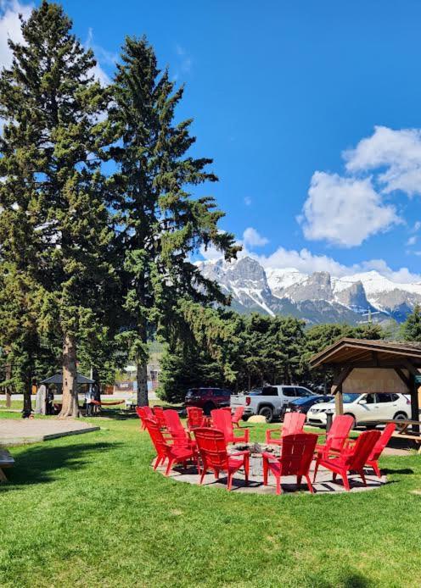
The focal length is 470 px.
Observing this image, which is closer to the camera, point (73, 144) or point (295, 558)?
point (295, 558)

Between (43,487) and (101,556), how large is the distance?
3295 mm

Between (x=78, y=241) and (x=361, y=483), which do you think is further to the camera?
(x=78, y=241)

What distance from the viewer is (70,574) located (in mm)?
4234

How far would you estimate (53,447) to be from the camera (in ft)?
40.2

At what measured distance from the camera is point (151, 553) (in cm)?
473

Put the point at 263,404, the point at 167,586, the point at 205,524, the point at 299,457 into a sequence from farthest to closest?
the point at 263,404 > the point at 299,457 > the point at 205,524 > the point at 167,586

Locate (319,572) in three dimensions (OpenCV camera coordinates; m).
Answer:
(1.01, 2.59, 4.36)

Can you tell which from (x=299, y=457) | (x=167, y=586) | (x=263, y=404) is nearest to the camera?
(x=167, y=586)

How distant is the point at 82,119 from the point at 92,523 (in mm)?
23547

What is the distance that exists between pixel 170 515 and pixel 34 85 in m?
24.6

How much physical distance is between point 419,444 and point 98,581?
11.4 m

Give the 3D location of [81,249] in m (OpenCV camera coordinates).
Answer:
(-6.38, -2.21, 23.31)

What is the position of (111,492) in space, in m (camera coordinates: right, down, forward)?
(-1.48, 2.98, 7.03)

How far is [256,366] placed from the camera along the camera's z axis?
39062 millimetres

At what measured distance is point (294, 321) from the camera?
4334 centimetres

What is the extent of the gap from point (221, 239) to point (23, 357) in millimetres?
13398

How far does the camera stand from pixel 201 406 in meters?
24.6

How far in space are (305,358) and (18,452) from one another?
32072mm

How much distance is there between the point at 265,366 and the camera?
3938 cm

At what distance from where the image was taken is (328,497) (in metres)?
6.95

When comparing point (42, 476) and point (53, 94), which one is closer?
point (42, 476)

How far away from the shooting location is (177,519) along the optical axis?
19.0ft
